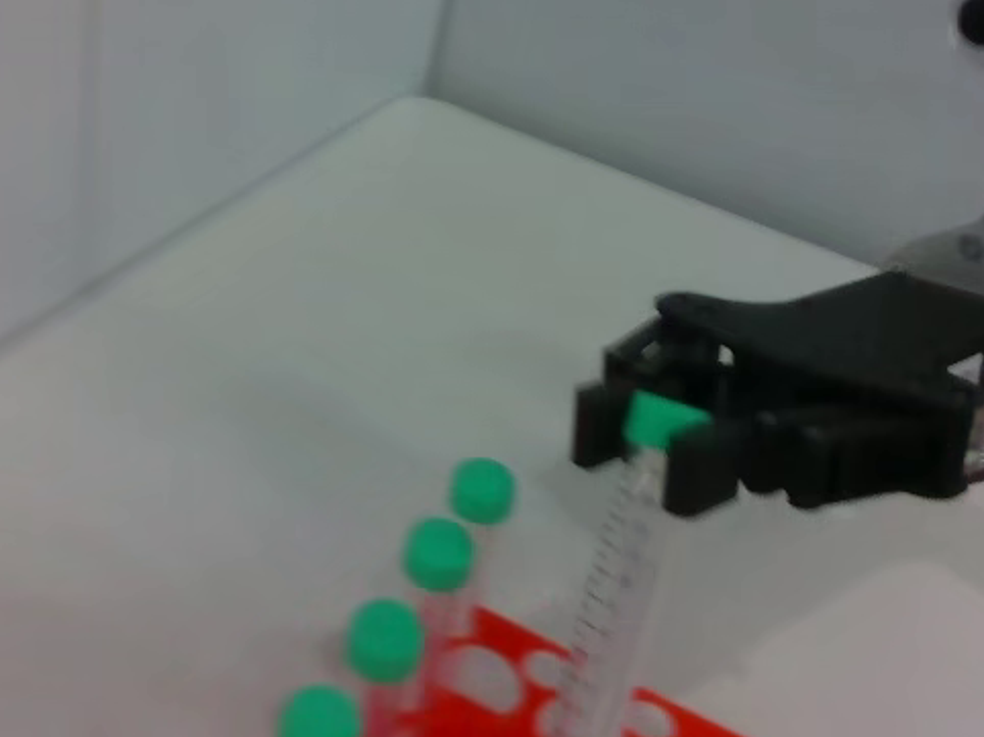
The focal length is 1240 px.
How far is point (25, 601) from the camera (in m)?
0.47
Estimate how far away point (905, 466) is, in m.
0.34
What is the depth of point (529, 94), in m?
0.88
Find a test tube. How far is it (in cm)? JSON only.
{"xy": [317, 731], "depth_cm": 30.7}
